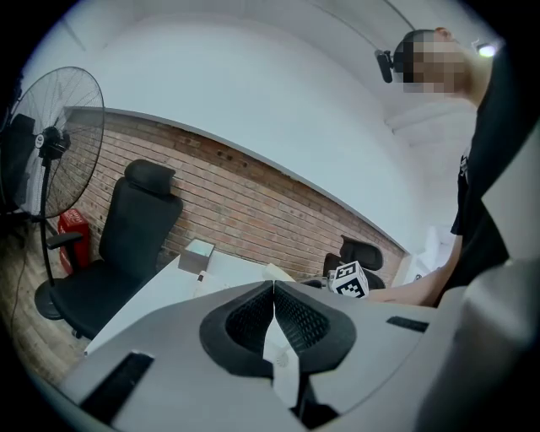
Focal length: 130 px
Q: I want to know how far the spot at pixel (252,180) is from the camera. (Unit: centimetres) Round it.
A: 86
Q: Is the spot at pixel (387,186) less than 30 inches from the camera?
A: Nope
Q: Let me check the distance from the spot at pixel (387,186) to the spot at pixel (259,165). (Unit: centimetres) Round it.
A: 141
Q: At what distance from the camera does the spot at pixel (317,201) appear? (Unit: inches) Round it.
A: 40
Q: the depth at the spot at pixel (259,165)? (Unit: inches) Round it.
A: 34
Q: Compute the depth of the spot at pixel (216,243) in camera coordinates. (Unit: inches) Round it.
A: 33
